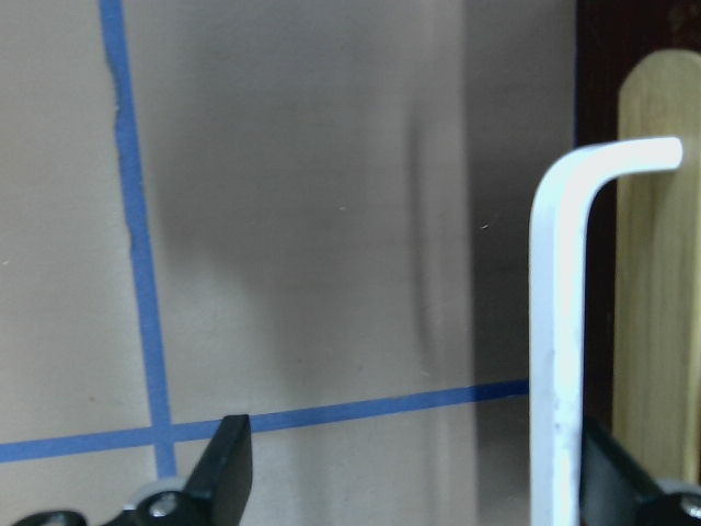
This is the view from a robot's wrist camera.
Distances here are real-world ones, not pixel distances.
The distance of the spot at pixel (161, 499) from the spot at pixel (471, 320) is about 22.9cm.
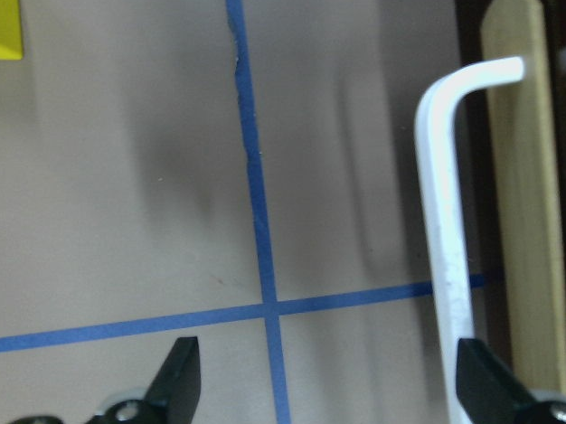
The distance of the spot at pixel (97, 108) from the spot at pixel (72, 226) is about 7.7cm.
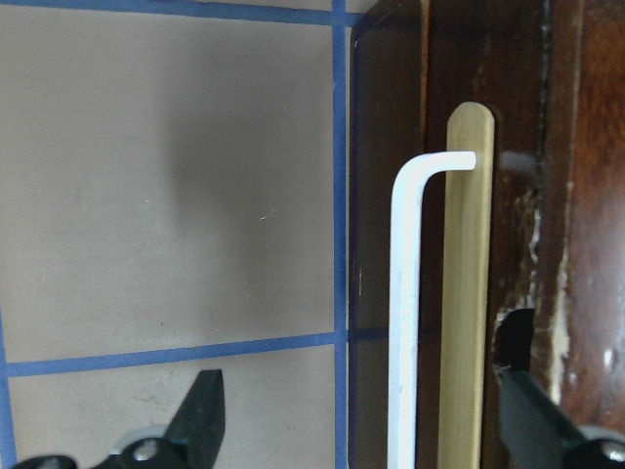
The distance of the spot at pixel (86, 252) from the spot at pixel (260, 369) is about 15.3cm.
